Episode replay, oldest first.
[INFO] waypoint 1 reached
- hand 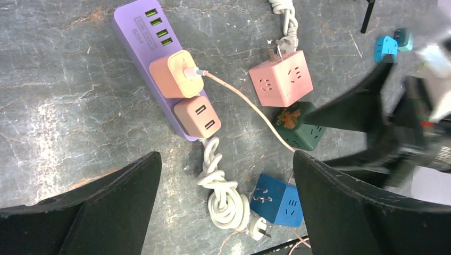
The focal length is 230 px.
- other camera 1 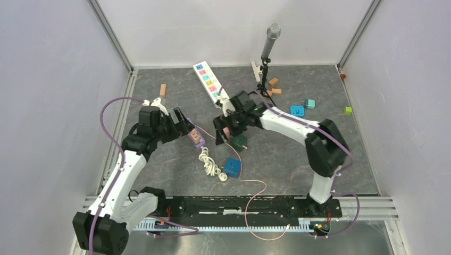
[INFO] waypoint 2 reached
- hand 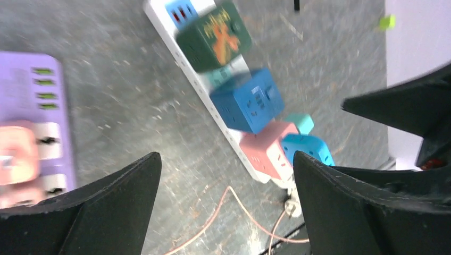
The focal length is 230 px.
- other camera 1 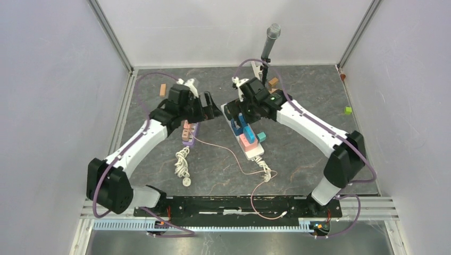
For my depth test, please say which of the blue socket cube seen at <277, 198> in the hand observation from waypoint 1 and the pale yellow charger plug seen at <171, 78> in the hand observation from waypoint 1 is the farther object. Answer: The blue socket cube.
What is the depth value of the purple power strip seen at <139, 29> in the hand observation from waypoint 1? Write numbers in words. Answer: Nine inches.
